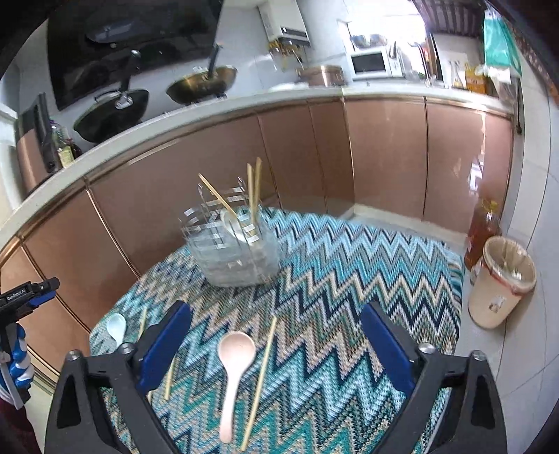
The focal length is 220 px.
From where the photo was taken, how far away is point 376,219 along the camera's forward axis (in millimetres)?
1209

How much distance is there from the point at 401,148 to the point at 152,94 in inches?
50.85

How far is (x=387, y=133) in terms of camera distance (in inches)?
34.01

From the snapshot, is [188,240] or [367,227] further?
[367,227]

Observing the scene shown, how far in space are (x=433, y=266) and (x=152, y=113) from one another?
125.8 centimetres

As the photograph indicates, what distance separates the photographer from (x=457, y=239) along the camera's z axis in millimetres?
843

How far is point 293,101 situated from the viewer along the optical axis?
2.365 feet

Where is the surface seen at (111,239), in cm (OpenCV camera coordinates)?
(-43.0, -1.1, 44.5)

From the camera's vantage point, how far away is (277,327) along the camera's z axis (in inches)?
11.34

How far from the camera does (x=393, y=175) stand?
0.974 metres

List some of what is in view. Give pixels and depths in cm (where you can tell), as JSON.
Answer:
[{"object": "clear utensil holder", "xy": [234, 244]}, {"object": "white spoon", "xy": [117, 328], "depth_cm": 31.6}, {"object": "oil bottle", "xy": [484, 227]}, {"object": "zigzag cloth", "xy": [349, 279], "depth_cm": 33.0}, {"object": "chopstick", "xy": [262, 373], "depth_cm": 22.8}, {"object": "bin", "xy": [500, 283]}]

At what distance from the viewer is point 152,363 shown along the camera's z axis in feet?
0.203

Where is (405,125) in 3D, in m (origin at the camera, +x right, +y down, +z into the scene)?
(0.609, -0.559, 0.771)

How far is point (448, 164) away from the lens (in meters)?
0.710

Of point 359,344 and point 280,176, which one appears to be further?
point 280,176

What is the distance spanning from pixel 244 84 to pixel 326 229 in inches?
47.84

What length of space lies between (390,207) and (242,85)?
1.179m

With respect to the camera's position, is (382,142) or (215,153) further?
(382,142)
